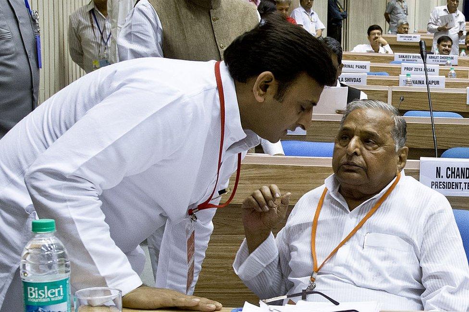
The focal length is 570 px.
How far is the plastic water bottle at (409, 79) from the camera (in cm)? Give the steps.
Endpoints: (409, 73), (408, 86)
Real span ≈ 13.8 cm
Span in pixels = √((409 - 408)² + (86 - 73)²) = 13 px
Distance = focal length · real span / span in pixels = 570 · 13.8 / 13 = 605.1 cm
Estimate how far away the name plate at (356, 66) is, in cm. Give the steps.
Endpoints: (342, 66), (370, 67)
Real span ≈ 36.1 cm
Span in pixels = √((370 - 342)² + (67 - 66)²) = 28 px
Distance = focal length · real span / span in pixels = 570 · 36.1 / 28 = 734.9 cm
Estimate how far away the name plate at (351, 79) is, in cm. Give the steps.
Endpoints: (339, 79), (366, 79)
Real span ≈ 28.2 cm
Span in pixels = 366 - 339 = 27 px
Distance = focal length · real span / span in pixels = 570 · 28.2 / 27 = 595.3 cm
